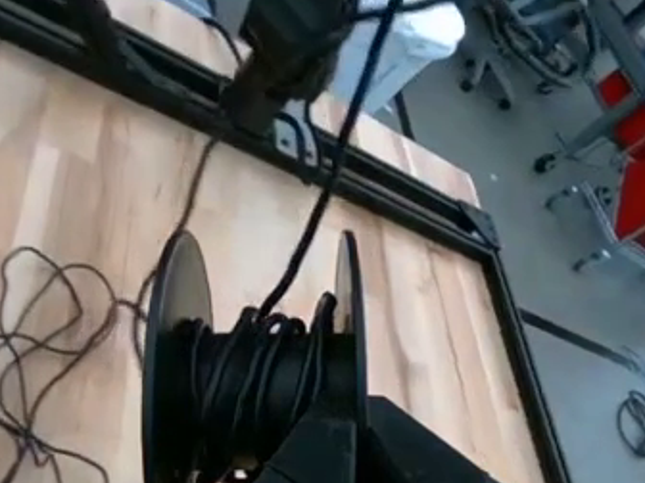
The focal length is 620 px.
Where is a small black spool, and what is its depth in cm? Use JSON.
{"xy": [215, 445], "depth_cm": 11.9}
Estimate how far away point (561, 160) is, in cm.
344.5
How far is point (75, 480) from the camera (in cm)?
35.9
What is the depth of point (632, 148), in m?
3.089
